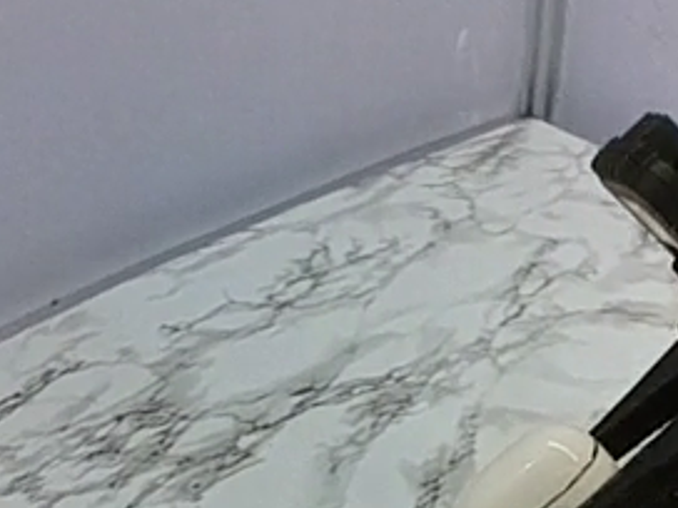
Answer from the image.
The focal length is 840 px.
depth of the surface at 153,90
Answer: 24.6 inches
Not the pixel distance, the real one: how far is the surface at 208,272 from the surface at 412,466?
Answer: 9.7 inches
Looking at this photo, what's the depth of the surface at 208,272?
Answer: 24.8 inches
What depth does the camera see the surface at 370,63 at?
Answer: 29.4 inches
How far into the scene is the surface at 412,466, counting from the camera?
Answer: 17.8 inches
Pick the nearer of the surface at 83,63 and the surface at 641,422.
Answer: The surface at 641,422
